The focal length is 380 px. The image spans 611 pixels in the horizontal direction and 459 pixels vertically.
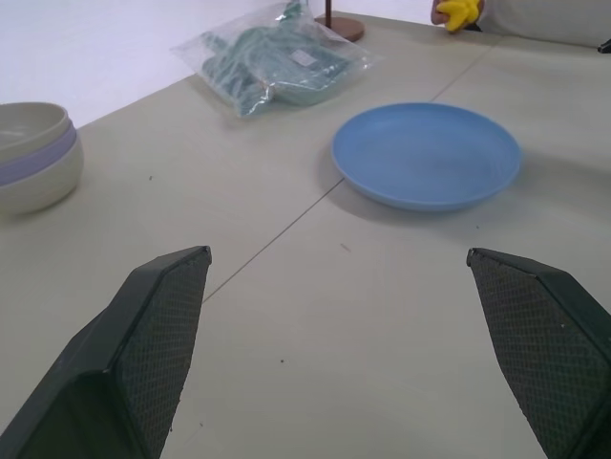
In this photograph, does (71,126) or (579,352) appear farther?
(71,126)

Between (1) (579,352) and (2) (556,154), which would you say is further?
(2) (556,154)

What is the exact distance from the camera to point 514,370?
82 millimetres

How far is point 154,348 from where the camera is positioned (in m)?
0.068

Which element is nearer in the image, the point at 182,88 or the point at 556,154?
the point at 556,154

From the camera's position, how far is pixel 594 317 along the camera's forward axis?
0.065 m

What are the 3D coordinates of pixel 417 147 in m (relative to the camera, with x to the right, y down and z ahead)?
(0.130, -0.096, 0.435)

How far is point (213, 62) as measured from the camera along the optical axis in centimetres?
60.7

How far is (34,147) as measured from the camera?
0.377 metres

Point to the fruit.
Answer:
[459,12]

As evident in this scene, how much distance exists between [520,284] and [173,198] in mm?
401

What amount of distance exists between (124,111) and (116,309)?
0.629 metres

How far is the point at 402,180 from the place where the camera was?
0.394 metres

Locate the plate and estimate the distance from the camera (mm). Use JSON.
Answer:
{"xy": [428, 156], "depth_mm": 422}

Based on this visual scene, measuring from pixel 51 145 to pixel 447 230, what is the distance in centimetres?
40.8

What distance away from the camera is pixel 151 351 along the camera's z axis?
67 mm

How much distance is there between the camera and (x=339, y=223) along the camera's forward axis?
367 millimetres

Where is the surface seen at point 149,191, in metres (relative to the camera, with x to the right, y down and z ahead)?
(-0.182, -0.046, 0.441)
